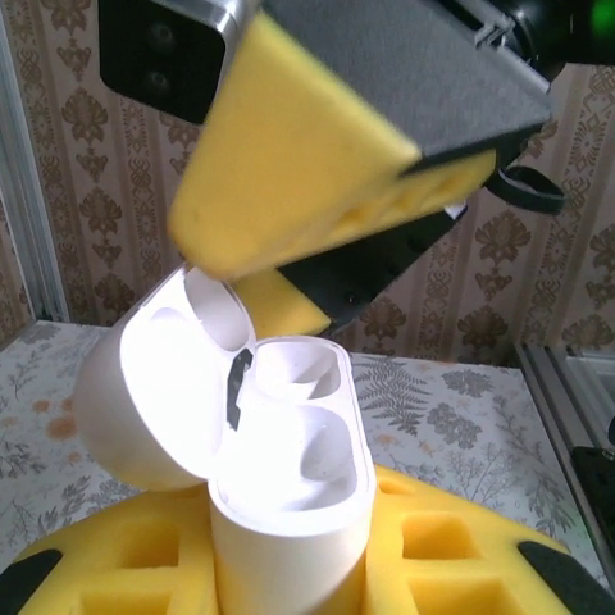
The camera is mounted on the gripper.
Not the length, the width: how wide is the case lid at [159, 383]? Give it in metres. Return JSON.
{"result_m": 0.021}
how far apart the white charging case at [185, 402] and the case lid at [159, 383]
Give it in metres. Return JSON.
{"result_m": 0.005}
